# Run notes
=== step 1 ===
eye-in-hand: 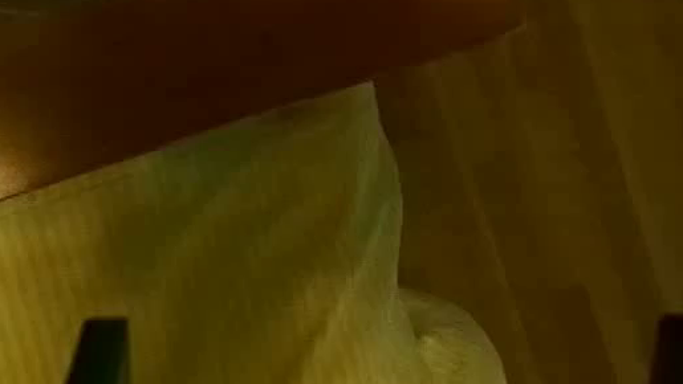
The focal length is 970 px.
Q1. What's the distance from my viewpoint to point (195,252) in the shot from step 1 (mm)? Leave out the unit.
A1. 492

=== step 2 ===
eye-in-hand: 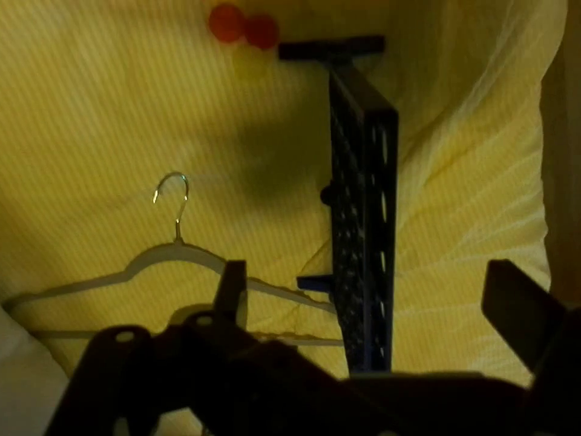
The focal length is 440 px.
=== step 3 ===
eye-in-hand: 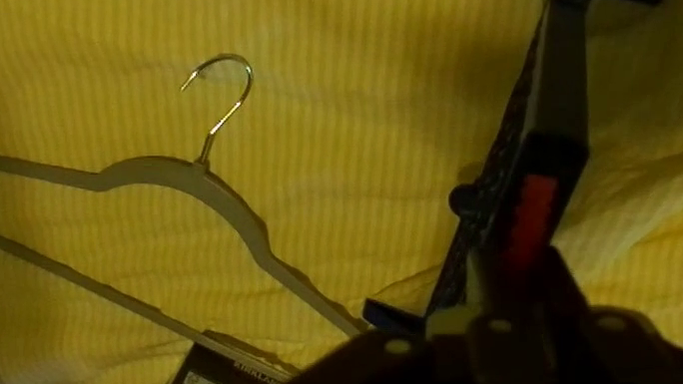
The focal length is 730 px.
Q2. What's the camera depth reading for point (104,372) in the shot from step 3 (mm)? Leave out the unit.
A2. 600

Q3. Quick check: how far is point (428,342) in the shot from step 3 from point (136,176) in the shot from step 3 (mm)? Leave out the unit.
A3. 410

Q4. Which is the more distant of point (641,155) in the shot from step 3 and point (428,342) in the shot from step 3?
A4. point (641,155) in the shot from step 3

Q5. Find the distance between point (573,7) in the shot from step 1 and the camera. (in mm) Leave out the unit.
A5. 1474

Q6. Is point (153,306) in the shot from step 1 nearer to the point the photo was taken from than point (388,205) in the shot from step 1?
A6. yes

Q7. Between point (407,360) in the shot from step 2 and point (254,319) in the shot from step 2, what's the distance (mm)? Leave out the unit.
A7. 225

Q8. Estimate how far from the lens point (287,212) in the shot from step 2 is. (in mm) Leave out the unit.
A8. 499

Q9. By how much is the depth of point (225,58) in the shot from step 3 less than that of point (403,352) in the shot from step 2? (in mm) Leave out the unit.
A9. 171

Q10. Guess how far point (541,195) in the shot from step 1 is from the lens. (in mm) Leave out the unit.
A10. 1455

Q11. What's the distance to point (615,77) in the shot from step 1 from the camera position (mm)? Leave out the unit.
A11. 1495

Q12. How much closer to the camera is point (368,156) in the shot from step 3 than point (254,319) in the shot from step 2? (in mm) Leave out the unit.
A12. 98

